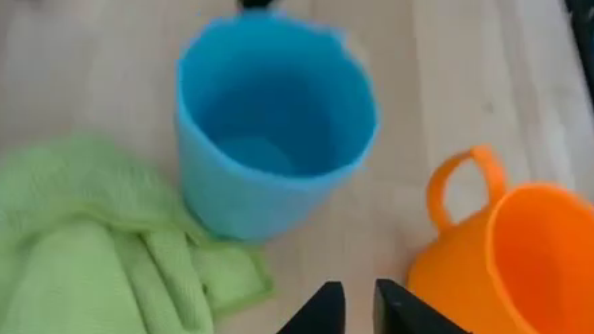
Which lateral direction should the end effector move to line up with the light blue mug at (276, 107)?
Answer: Left
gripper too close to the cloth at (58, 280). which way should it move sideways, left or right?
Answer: Right
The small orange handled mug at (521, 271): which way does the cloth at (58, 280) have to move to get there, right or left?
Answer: Right
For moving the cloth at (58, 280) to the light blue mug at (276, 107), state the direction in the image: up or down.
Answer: Up
